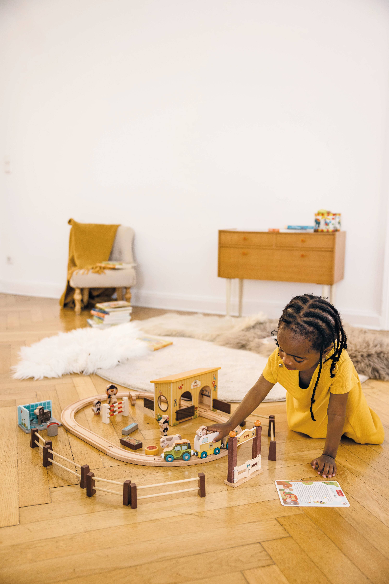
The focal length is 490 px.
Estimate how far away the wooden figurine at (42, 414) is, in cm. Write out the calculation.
Opposite edges: (40, 405), (40, 424)
True span ≈ 6.9 cm
Apparent span = 424 - 405 = 19 px
Depth = focal length × true span / apparent span = 490 × 6.9 / 19 = 177.9 cm
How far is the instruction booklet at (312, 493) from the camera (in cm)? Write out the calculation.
Opposite edges: (278, 493), (344, 493)
True span ≈ 19.1 cm
Apparent span = 344 - 278 = 66 px
Depth = focal length × true span / apparent span = 490 × 19.1 / 66 = 141.8 cm
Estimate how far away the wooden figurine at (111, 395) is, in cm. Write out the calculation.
Opposite edges: (111, 383), (111, 404)
True span ≈ 8.3 cm
Apparent span = 404 - 383 = 21 px
Depth = focal length × true span / apparent span = 490 × 8.3 / 21 = 193.7 cm
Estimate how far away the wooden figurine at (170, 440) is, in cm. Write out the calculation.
Opposite edges: (159, 443), (181, 437)
True span ≈ 7.5 cm
Apparent span = √((181 - 159)² + (443 - 437)²) = 23 px
Depth = focal length × true span / apparent span = 490 × 7.5 / 23 = 159.8 cm
